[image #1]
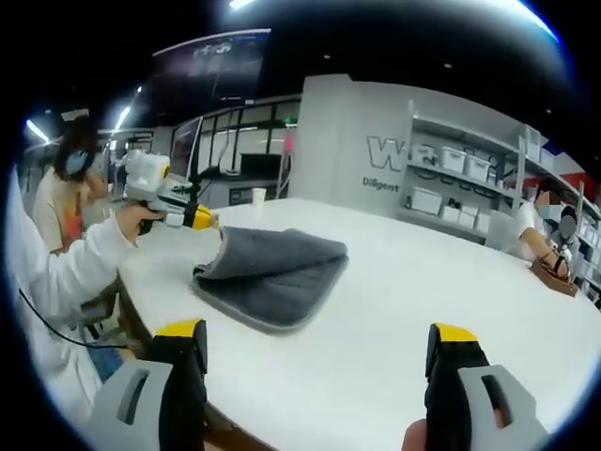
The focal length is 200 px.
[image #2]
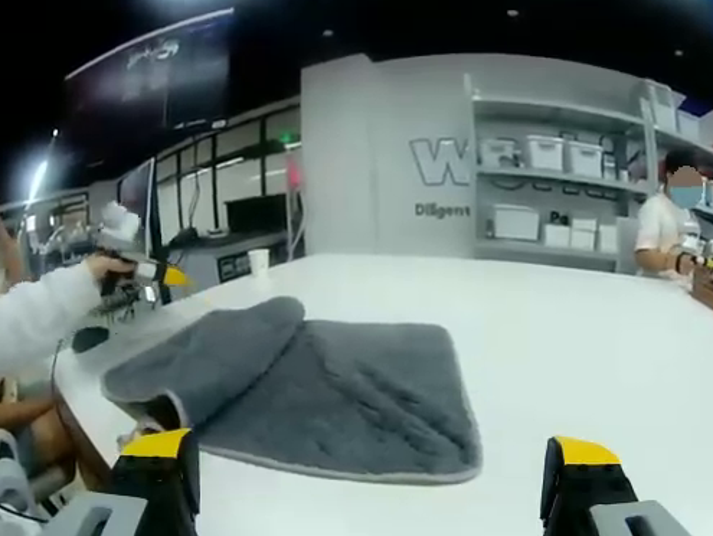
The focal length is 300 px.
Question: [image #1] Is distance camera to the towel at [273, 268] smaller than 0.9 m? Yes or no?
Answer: Yes.

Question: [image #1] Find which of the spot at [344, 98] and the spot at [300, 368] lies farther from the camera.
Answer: spot at [344, 98]

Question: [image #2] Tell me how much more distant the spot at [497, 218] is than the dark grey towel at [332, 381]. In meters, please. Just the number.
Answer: 1.89

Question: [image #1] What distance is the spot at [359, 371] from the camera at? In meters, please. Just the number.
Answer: 0.19

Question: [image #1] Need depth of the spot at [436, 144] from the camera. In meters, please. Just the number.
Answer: 2.14

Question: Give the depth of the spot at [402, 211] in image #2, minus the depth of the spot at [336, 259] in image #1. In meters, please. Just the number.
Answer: 2.44

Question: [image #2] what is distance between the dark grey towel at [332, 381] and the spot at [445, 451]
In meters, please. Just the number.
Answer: 0.17

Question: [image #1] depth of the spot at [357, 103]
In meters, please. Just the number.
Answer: 2.47

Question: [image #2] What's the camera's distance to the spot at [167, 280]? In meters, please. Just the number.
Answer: 0.44

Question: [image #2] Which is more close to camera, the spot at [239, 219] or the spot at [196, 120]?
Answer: spot at [196, 120]

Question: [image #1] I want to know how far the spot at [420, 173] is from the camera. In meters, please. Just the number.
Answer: 2.37

